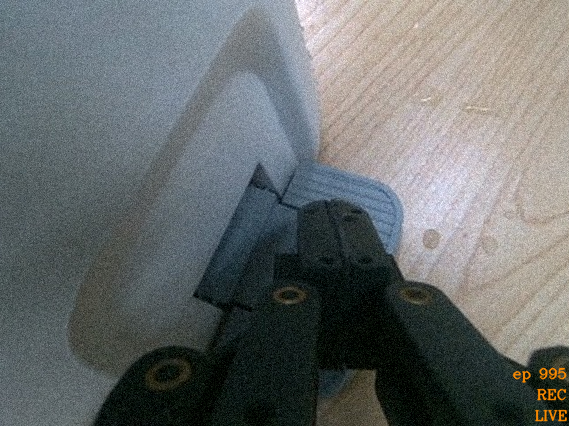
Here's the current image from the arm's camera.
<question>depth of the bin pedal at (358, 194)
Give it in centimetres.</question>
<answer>12.0 cm.</answer>
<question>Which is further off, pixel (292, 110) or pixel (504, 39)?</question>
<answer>Pixel (504, 39).</answer>
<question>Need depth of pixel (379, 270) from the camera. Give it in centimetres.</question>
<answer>7.5 cm.</answer>
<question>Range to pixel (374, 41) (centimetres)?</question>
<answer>15.4 cm.</answer>
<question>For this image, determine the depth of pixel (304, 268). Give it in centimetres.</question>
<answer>7.5 cm.</answer>
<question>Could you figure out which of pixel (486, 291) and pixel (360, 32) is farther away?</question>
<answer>Pixel (360, 32).</answer>
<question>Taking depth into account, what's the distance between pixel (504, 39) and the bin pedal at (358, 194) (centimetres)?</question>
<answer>8.4 cm.</answer>
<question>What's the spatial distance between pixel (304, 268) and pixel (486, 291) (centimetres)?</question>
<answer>6.3 cm.</answer>
